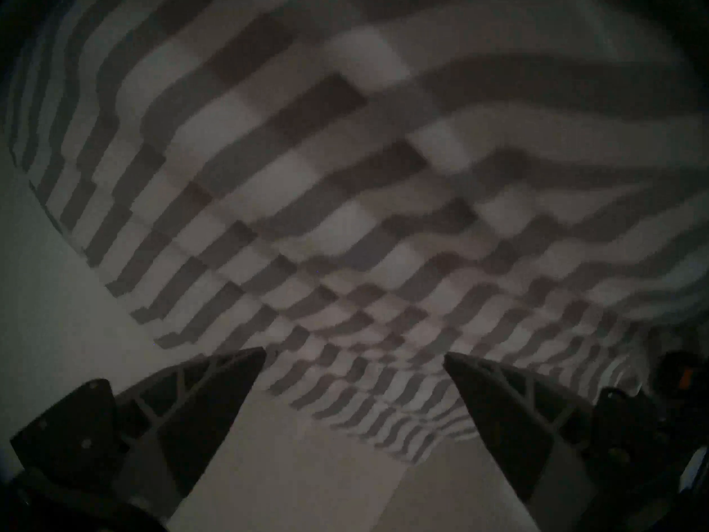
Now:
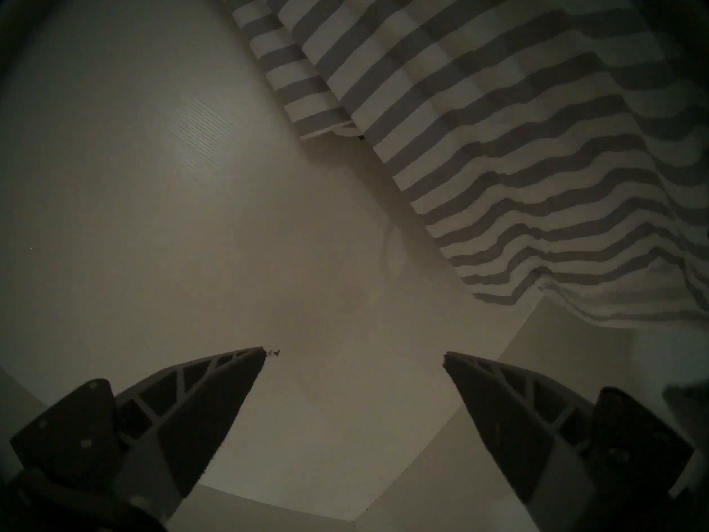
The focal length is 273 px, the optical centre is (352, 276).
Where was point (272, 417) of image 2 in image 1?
out of view
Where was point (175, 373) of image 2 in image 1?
on the gripper
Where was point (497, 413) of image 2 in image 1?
on the gripper
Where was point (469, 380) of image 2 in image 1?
on the gripper
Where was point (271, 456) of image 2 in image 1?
out of view
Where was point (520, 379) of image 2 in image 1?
on the gripper
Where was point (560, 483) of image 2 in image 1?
on the gripper
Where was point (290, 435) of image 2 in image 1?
out of view
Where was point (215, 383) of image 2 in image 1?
on the gripper
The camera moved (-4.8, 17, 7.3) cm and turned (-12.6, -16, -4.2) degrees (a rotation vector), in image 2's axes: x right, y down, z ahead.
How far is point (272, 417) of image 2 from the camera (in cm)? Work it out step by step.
Match in image 1: out of view, so can't triangulate
Depth by eye ≈ 35.2 cm
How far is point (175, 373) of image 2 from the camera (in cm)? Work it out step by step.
Match in image 1: it moves with the camera, so can't triangulate
Depth by eye ≈ 7.6 cm
